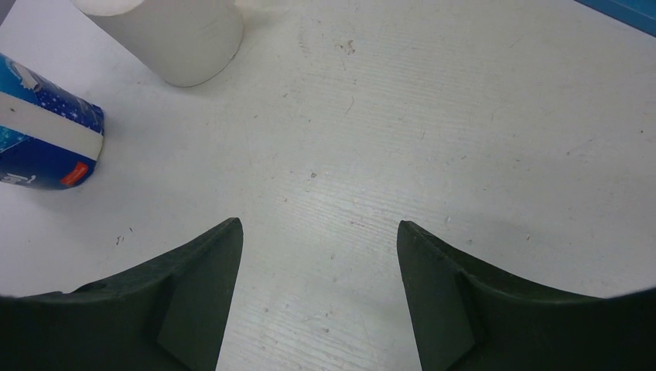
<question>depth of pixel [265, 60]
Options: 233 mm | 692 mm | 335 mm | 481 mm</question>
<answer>335 mm</answer>
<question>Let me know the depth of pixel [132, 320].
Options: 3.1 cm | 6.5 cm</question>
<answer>6.5 cm</answer>
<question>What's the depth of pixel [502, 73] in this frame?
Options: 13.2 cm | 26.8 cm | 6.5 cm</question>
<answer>26.8 cm</answer>
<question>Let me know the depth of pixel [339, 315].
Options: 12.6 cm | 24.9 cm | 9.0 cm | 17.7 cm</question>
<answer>24.9 cm</answer>
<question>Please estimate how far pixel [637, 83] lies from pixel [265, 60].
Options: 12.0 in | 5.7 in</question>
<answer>12.0 in</answer>
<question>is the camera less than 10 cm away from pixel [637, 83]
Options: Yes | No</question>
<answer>No</answer>
